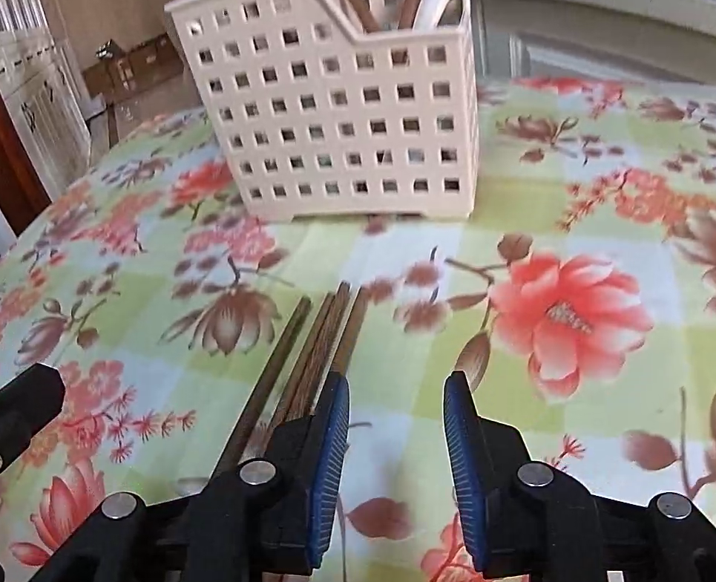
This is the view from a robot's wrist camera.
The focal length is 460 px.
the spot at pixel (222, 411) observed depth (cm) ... 19.1
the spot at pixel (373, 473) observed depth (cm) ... 15.8
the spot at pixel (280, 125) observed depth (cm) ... 23.4
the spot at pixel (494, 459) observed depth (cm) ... 8.4
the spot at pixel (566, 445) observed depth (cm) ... 14.7
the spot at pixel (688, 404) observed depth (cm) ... 14.2
